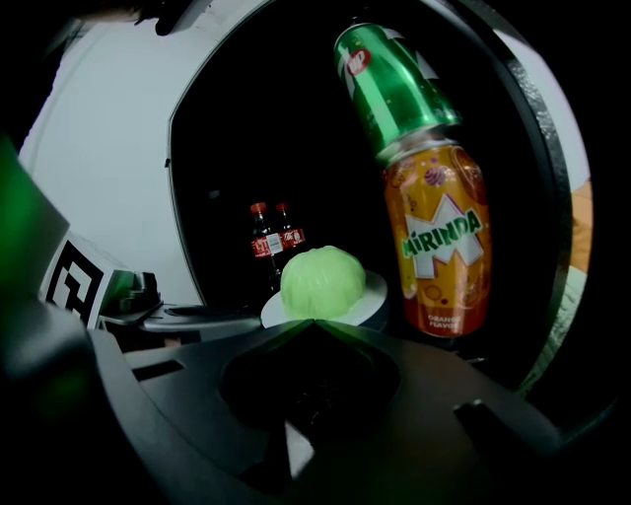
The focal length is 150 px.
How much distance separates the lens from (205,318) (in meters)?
0.099

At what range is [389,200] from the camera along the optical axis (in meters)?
0.081

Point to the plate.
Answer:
(372,294)

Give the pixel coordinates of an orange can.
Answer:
[439, 252]

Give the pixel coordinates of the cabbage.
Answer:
(322, 281)

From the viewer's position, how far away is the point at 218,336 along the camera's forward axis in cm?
9.4

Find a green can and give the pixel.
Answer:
[395, 84]
